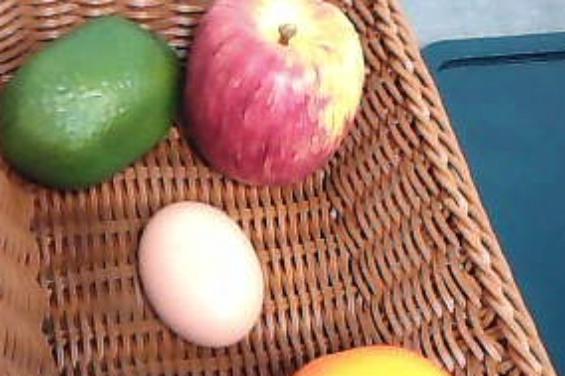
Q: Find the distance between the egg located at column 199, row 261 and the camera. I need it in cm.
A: 32.6 cm
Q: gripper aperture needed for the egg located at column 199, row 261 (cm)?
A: 4.2 cm
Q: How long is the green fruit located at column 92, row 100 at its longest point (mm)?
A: 78 mm
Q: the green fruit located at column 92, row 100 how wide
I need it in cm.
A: 5.3 cm
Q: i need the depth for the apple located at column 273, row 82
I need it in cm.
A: 33.4 cm
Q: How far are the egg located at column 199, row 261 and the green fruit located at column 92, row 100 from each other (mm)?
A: 73 mm
